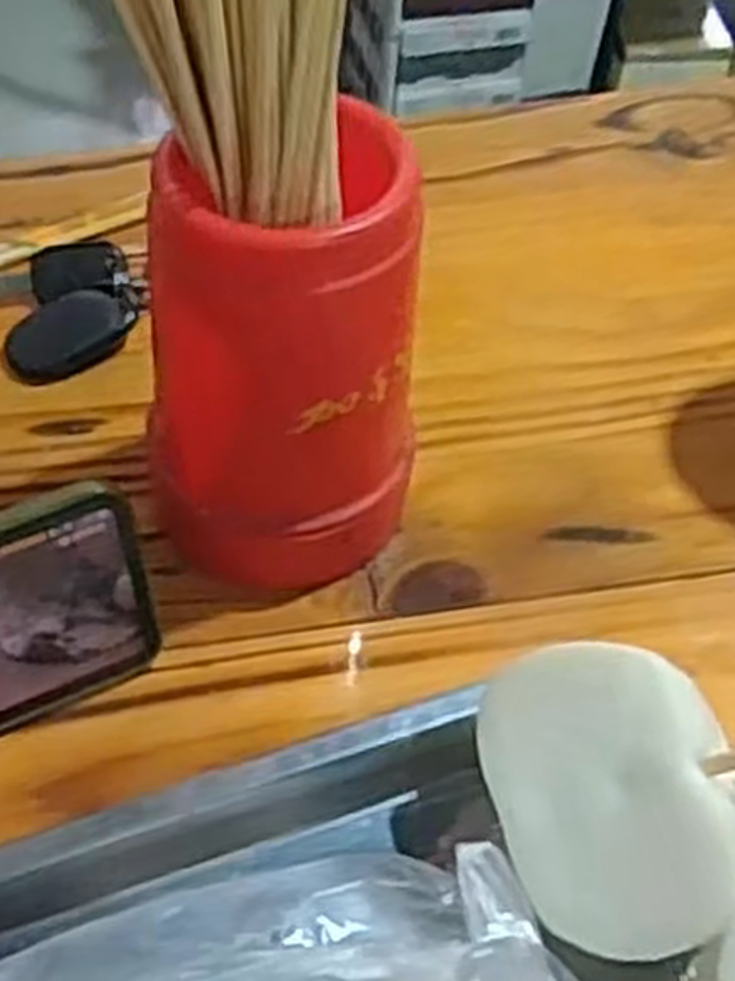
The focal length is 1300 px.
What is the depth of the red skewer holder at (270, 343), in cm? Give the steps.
Edge pixels: (341, 95), (341, 578)
True size: about 16.0 cm
Size in pixels = 578 - 95 = 483 px
Distance from the camera = focal length * true size / size in pixels = 1300 * 16.0 / 483 = 43.1 cm
